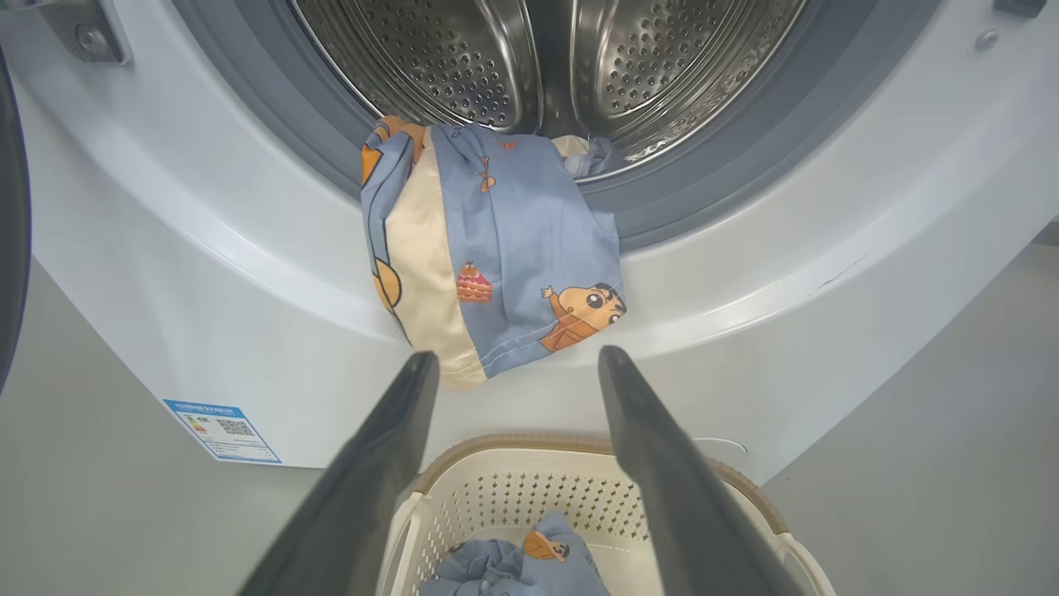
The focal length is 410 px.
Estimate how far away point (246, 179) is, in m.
0.20
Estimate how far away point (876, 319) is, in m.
0.25
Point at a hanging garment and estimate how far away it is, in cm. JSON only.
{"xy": [515, 358], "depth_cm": 22.6}
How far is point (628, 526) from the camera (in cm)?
38.6
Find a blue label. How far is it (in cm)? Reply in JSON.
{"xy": [222, 431], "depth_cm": 35.3}
